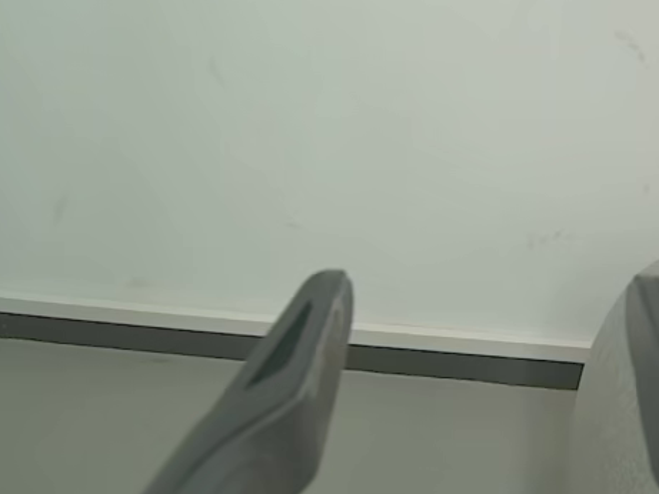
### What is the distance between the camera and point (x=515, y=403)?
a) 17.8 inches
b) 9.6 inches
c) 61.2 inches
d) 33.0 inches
d

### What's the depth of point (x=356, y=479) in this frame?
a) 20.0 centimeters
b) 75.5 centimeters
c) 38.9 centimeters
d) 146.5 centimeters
b

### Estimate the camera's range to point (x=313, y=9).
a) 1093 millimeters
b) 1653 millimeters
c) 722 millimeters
c

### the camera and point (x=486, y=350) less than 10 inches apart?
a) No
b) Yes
a

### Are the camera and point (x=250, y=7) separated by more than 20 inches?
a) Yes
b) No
a

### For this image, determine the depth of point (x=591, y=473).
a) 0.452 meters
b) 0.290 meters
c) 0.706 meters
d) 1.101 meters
a

